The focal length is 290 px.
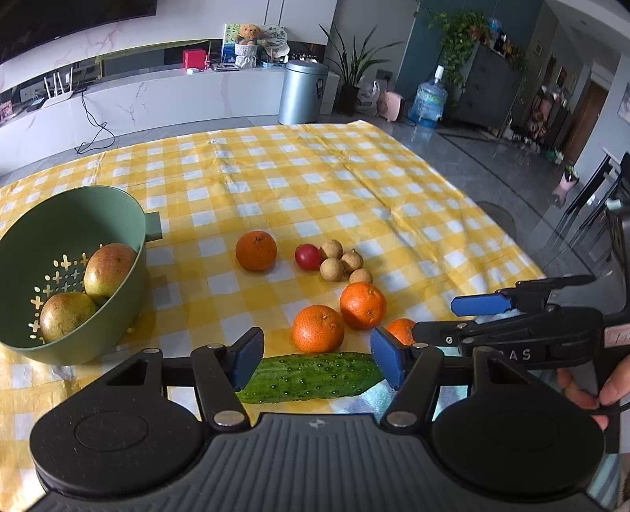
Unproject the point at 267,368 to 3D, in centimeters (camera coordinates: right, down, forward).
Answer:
(-3.7, 8.0, 21.1)

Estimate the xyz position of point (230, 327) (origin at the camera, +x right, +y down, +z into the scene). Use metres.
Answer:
(-0.081, 0.060, 0.266)

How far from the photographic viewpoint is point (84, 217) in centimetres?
25.8

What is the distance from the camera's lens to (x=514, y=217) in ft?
5.01

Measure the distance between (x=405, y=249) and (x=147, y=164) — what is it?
44.3cm

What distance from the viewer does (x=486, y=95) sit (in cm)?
233.3

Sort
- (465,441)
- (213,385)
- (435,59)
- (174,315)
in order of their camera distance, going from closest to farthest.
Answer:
1. (465,441)
2. (213,385)
3. (174,315)
4. (435,59)

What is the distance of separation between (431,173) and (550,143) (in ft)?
16.67

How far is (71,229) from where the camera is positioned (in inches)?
9.98

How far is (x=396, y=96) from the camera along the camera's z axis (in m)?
1.97

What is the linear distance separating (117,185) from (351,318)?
1.320 feet

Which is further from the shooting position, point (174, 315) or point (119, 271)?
point (174, 315)

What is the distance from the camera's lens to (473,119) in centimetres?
254.6

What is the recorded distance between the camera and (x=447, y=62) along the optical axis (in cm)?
206.6

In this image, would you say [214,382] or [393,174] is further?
[393,174]

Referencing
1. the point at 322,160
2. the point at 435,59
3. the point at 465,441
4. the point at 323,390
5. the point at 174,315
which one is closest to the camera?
the point at 465,441

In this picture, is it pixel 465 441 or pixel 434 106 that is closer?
pixel 465 441

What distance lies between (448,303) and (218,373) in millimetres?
317

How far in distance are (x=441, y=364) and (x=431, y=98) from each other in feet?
8.62

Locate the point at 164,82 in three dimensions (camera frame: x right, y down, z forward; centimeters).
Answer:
(-83.3, -99.5, 123.2)

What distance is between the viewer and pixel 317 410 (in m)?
0.23

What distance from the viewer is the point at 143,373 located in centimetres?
8.0

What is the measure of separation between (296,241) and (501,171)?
8.046 feet
